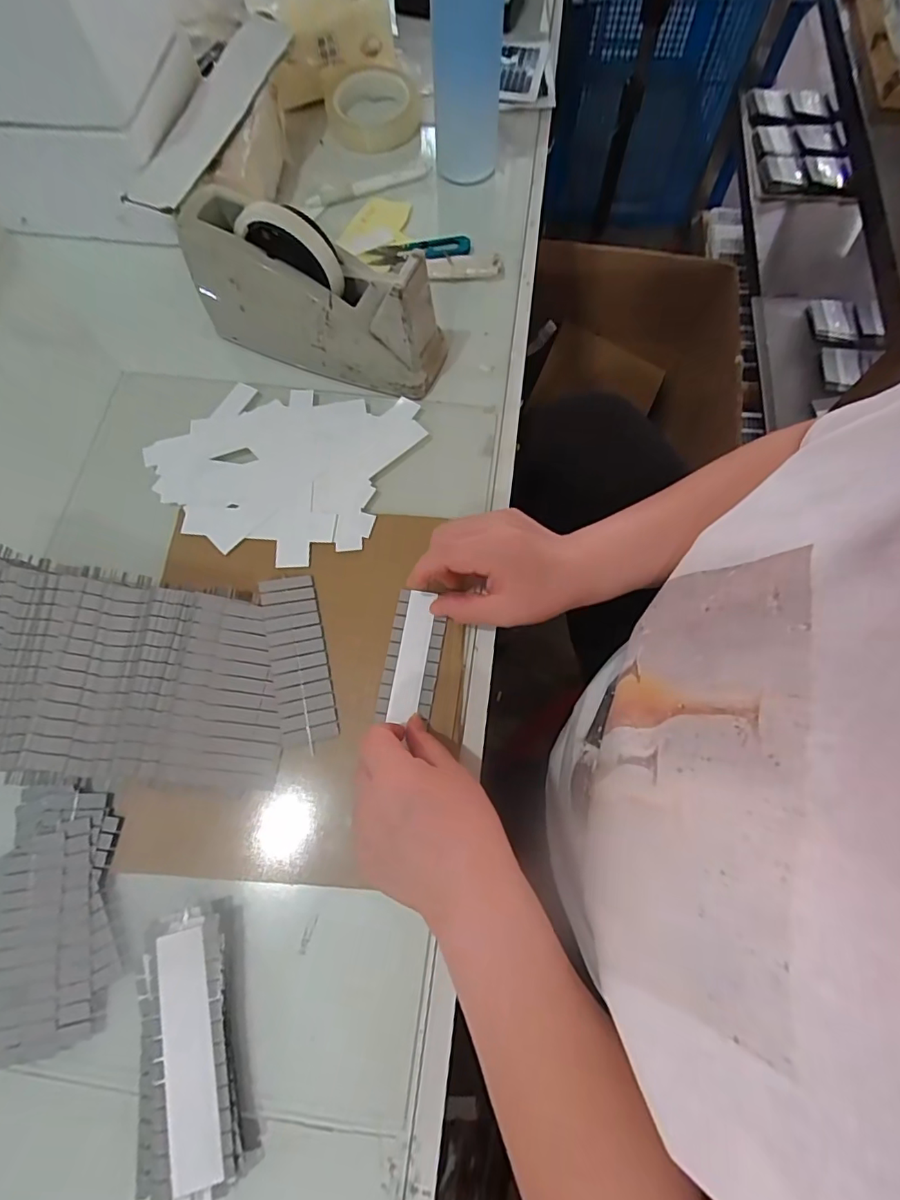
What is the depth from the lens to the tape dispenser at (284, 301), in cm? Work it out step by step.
Edges: (181, 249), (445, 340)
Physical span parallel to the image plane: about 23.6 cm
Span in the image = sqrt((445 - 181)^2 + (340 - 249)^2) = 279 px
Focal length: about 530 px
Distance from the camera = focal length * physical span / span in the image = 530 * 23.6 / 279 = 44.8 cm
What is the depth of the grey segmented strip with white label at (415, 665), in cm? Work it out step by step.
Edges: (425, 592), (401, 724)
Physical span parallel to the image plane: about 9.9 cm
Span in the image = sqrt((425 - 401)^2 + (724 - 592)^2) = 134 px
Distance from the camera = focal length * physical span / span in the image = 530 * 9.9 / 134 = 39.2 cm
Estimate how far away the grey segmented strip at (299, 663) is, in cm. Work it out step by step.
Edges: (284, 576), (313, 746)
Physical span parallel to the image plane: about 12.8 cm
Span in the image = sqrt((313 - 284)^2 + (746 - 576)^2) = 172 px
Distance from the camera = focal length * physical span / span in the image = 530 * 12.8 / 172 = 39.4 cm
